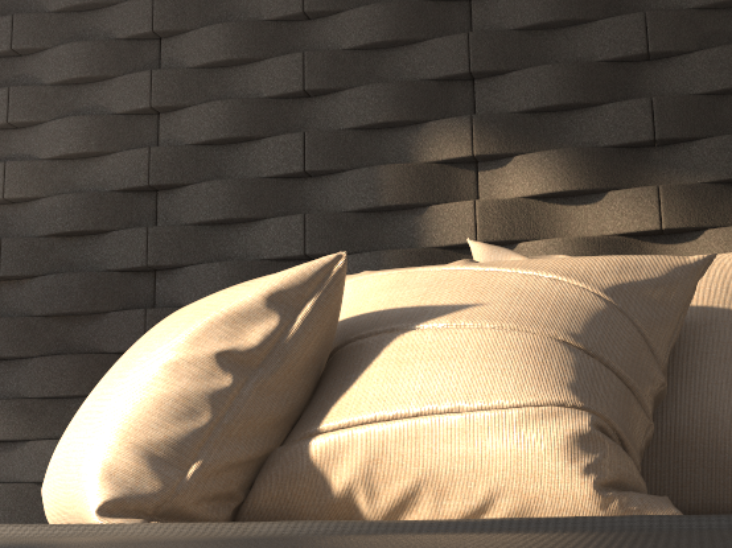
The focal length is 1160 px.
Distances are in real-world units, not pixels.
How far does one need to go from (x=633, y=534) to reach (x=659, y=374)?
1.88 ft

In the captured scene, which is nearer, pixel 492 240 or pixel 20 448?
pixel 492 240

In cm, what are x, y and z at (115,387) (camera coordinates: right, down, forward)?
(-34, 15, 158)

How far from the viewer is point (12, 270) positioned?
2.89 meters

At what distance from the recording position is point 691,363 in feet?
5.69

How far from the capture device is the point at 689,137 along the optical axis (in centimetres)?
249

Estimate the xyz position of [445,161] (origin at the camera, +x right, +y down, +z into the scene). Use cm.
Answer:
(18, -26, 265)

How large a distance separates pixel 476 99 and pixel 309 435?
1.33m

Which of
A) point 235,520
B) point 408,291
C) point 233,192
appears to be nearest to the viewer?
point 235,520

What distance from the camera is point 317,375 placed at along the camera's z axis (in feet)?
5.32

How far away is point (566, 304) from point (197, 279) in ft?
4.44

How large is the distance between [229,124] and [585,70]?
85 cm

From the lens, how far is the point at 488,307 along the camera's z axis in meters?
1.58

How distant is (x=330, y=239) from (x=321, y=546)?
5.54ft

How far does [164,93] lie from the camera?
2851mm

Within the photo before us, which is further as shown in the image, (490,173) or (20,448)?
(20,448)

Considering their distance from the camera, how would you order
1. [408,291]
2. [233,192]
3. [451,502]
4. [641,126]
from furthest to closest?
[233,192] → [641,126] → [408,291] → [451,502]

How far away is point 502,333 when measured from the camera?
1522 mm

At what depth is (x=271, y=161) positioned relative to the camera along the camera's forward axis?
108 inches

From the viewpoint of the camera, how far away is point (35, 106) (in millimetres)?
2957

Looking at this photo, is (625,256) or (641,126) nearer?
(625,256)

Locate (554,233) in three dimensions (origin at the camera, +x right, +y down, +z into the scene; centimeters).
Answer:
(42, -9, 256)

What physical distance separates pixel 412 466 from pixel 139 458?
343 millimetres
